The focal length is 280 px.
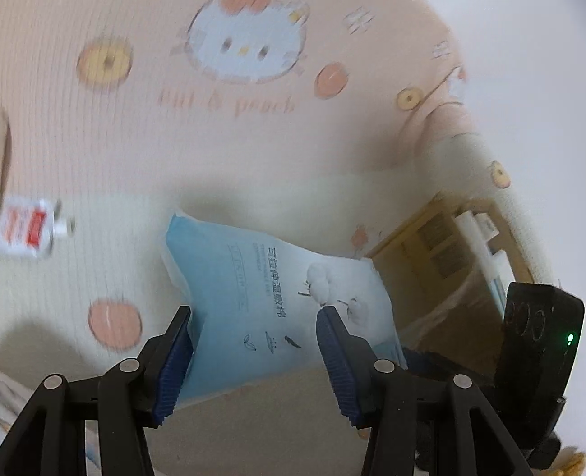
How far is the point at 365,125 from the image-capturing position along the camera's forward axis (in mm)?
503

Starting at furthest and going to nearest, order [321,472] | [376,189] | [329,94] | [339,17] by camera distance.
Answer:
1. [376,189]
2. [329,94]
3. [339,17]
4. [321,472]

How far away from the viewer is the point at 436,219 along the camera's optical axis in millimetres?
263

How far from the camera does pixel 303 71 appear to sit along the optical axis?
0.38 meters

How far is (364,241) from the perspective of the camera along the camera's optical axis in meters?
0.46

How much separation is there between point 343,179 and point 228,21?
343 mm

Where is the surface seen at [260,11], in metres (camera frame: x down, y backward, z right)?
(-0.298, -0.272, -0.033)

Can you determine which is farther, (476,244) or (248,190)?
(248,190)

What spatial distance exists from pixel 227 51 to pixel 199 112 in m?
0.09

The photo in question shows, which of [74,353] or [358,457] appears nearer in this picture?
[74,353]

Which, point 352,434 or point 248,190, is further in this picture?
point 248,190

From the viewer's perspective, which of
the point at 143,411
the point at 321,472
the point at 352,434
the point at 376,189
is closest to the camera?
the point at 143,411

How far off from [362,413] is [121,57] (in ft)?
1.19

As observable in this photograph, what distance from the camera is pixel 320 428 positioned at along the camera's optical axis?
261 millimetres

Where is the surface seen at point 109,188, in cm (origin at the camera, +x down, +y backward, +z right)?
(-6.1, -27.5, -21.8)

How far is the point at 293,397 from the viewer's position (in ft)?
0.89

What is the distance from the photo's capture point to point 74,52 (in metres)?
0.18

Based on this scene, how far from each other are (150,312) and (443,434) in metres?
0.27

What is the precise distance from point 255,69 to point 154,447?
468mm

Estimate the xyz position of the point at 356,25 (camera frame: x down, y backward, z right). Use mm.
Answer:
(-344, -344, 115)

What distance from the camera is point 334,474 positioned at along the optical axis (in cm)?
23.3

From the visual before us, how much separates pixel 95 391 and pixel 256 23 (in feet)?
1.32

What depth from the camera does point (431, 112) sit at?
1.605 ft
